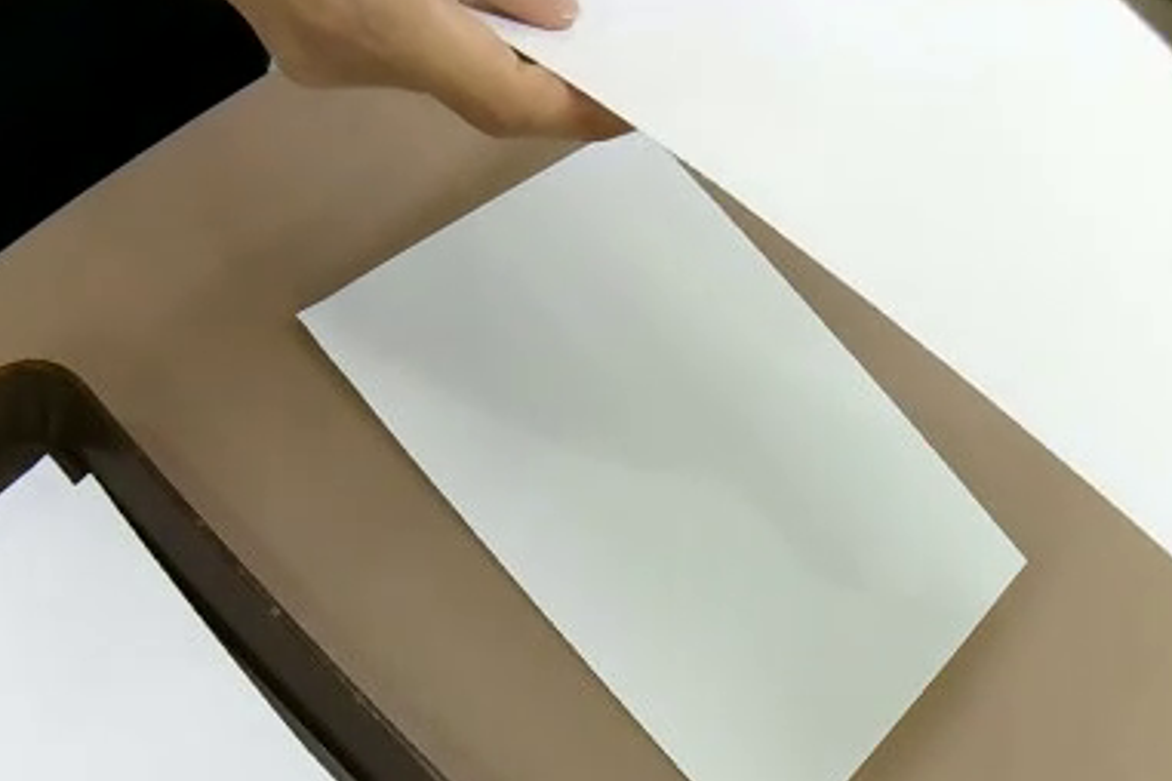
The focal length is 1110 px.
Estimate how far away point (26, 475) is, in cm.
37.2
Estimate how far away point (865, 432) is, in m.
0.521
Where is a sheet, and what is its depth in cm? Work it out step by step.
Position in the image: (598, 367)
Endpoints: (467, 219), (900, 718)
Size in pixels = sqrt((900 - 467)**2 + (718 - 219)**2) = 661 px
Physical size ~ 29.4 cm
Depth = focal length * physical size / size in pixels = 1110 * 29.4 / 661 = 49.4 cm
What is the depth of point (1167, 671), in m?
0.545
